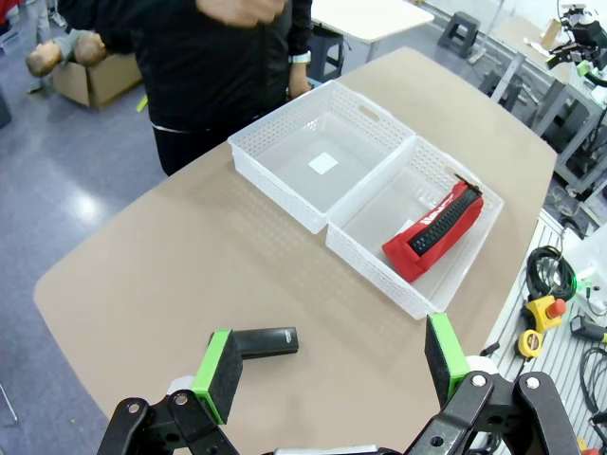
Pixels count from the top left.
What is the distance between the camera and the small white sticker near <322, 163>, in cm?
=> About 64.5 centimeters
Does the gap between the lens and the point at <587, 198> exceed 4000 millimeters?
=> Nope
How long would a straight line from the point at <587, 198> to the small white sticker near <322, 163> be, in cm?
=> About 260.9 centimeters
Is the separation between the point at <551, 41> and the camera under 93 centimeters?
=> Nope
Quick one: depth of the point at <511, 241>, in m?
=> About 0.623 meters
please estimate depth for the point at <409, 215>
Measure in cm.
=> About 61.1 centimeters
